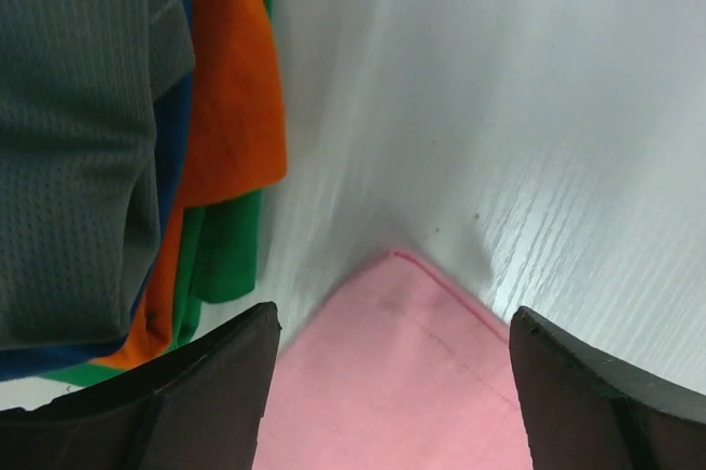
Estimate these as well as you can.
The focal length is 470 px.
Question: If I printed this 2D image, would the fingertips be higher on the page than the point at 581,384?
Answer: Yes

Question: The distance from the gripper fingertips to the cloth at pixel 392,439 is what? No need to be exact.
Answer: Roughly 67 millimeters

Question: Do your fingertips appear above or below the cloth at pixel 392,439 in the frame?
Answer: Above

